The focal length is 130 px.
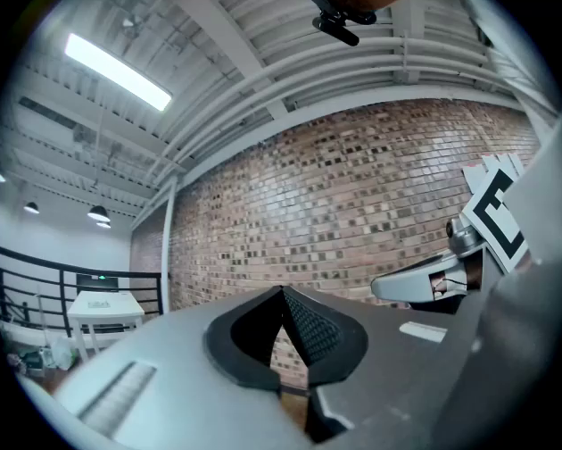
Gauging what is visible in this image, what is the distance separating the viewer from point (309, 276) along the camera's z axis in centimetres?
90.7

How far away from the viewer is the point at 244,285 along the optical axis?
1.152 metres

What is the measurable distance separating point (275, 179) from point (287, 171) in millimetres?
142

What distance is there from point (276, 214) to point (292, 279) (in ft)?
1.773

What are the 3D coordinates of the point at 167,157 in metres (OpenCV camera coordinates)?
(-1.825, -1.068, 1.639)

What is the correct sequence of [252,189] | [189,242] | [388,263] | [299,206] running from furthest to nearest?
[189,242] > [252,189] > [299,206] > [388,263]

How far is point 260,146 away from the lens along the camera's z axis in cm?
149.1

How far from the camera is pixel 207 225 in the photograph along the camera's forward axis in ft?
5.362

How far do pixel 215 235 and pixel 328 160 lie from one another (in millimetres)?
1439

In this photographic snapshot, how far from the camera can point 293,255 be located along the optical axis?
0.996 metres

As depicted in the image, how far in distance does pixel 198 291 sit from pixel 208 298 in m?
0.235

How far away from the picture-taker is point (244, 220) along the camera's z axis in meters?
1.323

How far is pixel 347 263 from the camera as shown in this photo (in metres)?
0.817

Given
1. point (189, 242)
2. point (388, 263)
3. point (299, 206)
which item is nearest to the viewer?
point (388, 263)

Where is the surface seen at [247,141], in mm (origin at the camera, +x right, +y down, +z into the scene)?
(-450, -1117, 1602)

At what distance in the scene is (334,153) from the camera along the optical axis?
3.358ft

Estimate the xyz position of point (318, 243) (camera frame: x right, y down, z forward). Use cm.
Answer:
(26.1, 13.0, 92.9)

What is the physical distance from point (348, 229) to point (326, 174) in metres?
0.482

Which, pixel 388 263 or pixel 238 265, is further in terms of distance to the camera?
pixel 238 265

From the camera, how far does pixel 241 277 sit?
1.191 m

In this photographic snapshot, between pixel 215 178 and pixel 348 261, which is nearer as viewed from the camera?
pixel 348 261

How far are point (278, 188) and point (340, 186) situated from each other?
0.535 meters

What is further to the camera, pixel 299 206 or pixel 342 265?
pixel 299 206
